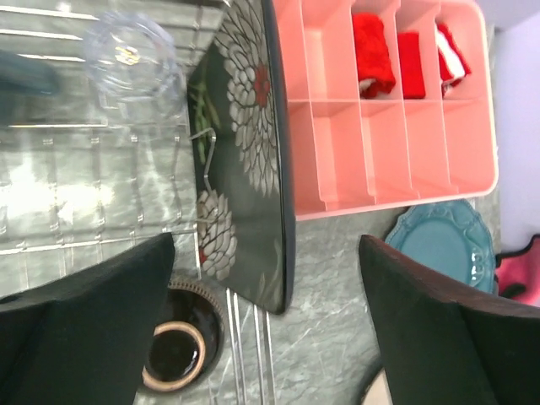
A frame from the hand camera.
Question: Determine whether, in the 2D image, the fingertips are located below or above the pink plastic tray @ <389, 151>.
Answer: In the 2D image, the fingertips are below the pink plastic tray @ <389, 151>.

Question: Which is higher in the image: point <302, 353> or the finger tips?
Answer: In the image, the finger tips appear higher than point <302, 353>.

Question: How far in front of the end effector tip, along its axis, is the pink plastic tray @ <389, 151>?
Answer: About 23 centimetres.

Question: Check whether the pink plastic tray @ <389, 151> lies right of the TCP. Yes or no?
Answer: Yes

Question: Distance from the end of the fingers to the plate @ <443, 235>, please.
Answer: The fingertips are 41 centimetres from the plate @ <443, 235>.

